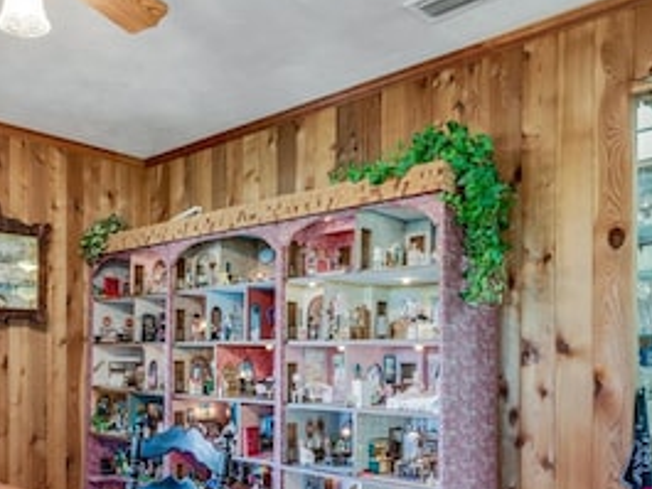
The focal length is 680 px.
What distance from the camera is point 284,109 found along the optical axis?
3.95 m

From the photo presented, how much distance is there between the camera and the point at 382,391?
10.1ft

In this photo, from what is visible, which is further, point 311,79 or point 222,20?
point 311,79

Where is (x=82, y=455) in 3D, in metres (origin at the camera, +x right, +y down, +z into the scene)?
(-1.53, 1.32, 3.97)

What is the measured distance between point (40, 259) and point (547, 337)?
2797 millimetres

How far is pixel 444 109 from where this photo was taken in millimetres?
3431

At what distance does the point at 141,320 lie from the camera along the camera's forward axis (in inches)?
159

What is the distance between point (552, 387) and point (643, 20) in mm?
1427

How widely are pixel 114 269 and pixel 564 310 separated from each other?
266 centimetres

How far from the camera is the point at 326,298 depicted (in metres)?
3.32

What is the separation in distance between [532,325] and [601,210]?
1.69 ft

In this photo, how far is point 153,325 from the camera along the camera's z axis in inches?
158

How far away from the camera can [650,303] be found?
10.2 feet

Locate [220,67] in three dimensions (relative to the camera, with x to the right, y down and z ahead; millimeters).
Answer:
(-525, -823, 3333)

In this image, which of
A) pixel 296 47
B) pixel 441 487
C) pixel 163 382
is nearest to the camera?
pixel 441 487

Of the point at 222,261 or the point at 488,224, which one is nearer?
the point at 488,224

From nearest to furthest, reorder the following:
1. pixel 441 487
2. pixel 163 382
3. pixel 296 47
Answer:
pixel 441 487
pixel 296 47
pixel 163 382

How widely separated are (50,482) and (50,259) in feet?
4.54

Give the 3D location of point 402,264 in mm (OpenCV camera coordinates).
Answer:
(303, 101, 3120)

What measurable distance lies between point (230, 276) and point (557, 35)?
1836mm

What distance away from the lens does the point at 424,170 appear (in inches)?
115

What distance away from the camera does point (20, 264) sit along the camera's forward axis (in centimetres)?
384

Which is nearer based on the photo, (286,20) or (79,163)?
(286,20)
